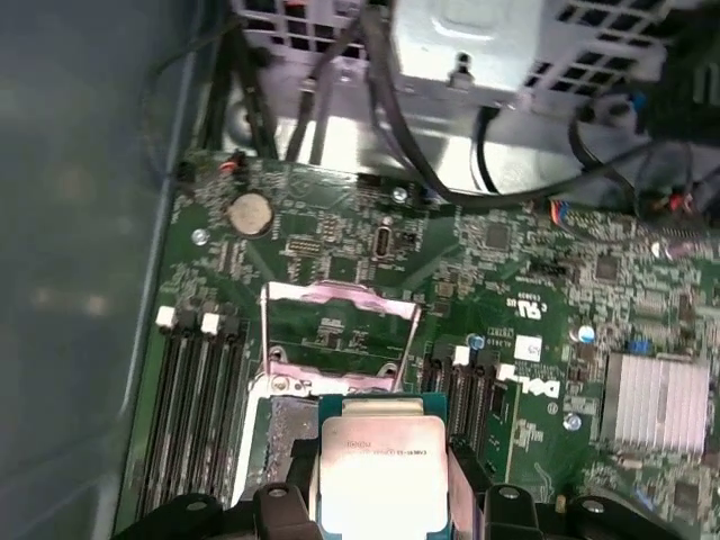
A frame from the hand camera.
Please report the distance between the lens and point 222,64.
About 242 millimetres

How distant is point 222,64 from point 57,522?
About 226 millimetres

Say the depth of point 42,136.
About 129 millimetres

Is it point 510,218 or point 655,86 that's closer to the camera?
Point 655,86

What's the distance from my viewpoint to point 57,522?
About 170 millimetres

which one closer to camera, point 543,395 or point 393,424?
Point 393,424

